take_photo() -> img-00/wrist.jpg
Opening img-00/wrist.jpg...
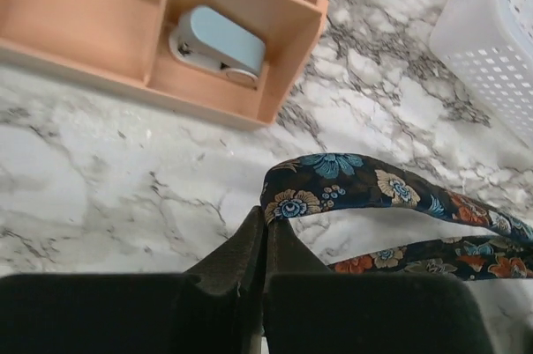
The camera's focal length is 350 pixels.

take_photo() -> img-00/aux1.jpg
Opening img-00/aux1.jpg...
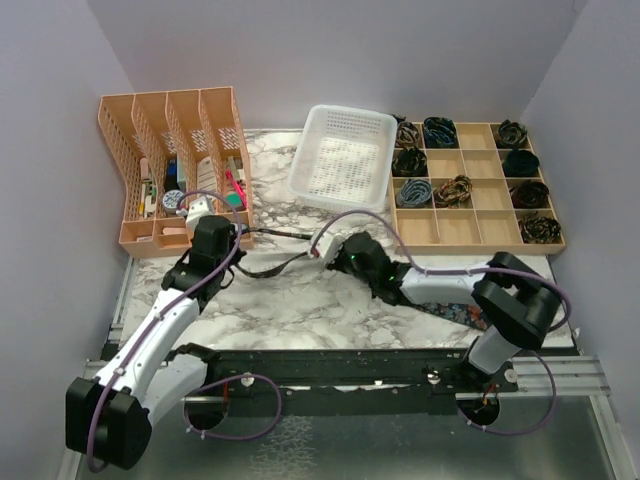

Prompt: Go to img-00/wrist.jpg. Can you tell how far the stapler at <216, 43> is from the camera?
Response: 21.2cm

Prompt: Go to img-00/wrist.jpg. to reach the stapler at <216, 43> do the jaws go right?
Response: Nope

